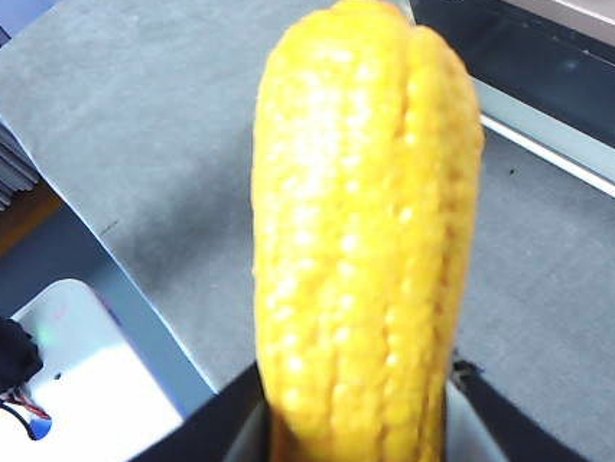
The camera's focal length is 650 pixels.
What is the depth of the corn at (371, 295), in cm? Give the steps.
True size ≈ 3.3 cm
Edge pixels: (256, 295), (459, 295)
Apparent size = 459 − 256 = 203 px
Depth = focal length × true size ÷ apparent size = 650 × 3.3 ÷ 203 = 10.6 cm
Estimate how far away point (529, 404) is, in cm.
38.8
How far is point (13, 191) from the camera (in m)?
1.70
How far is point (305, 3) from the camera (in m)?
0.64
